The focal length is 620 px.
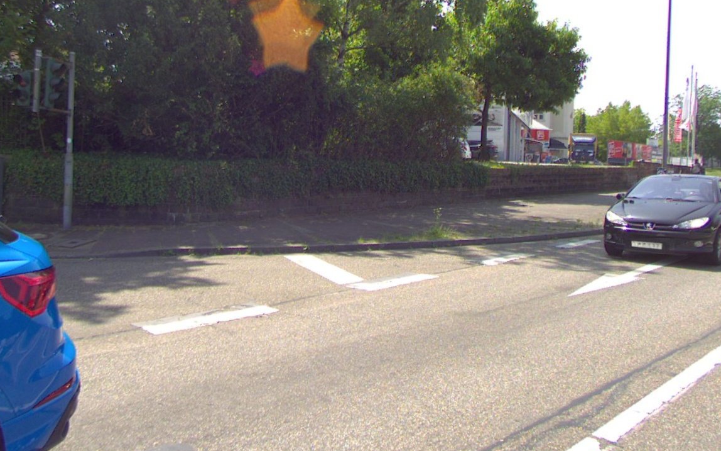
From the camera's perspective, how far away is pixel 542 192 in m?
25.7

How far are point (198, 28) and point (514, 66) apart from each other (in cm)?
1774

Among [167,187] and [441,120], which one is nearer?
[167,187]

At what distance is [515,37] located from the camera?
25.8m

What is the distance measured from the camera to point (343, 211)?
16537 millimetres

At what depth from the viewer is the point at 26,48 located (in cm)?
1217

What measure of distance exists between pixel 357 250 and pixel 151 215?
481 cm

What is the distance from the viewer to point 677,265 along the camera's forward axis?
33.2 ft

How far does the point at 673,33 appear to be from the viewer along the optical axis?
25.4m

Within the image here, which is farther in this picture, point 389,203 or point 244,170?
point 389,203

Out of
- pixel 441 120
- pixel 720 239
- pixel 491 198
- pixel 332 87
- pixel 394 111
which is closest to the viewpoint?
pixel 720 239

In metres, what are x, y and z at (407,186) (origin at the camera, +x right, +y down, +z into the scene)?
(1.37, -1.11, 18.73)

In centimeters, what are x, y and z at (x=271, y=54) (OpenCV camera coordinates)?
(-204, -376, 1394)

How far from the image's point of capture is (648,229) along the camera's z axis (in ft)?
34.8

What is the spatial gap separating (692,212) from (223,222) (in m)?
8.56

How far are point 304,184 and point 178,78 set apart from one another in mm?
4053

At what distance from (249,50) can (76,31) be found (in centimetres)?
386

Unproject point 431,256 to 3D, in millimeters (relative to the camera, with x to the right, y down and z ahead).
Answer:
(1125, 476, 10450)

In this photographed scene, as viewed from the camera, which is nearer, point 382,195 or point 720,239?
point 720,239

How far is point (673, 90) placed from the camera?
25645mm

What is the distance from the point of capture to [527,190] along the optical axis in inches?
982

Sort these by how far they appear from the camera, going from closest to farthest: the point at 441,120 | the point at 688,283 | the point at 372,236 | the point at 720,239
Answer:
the point at 688,283, the point at 720,239, the point at 372,236, the point at 441,120

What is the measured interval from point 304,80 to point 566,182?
1654 centimetres
